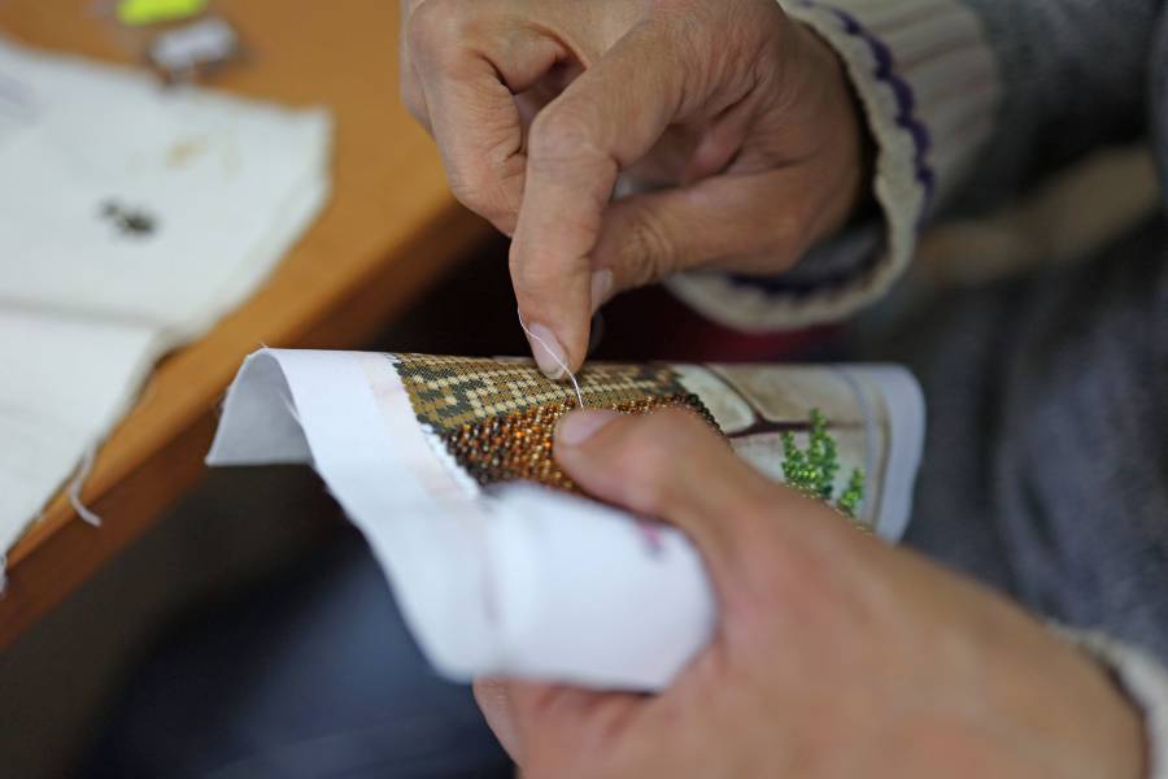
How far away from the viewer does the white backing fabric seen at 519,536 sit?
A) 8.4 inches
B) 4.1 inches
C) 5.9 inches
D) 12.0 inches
D)
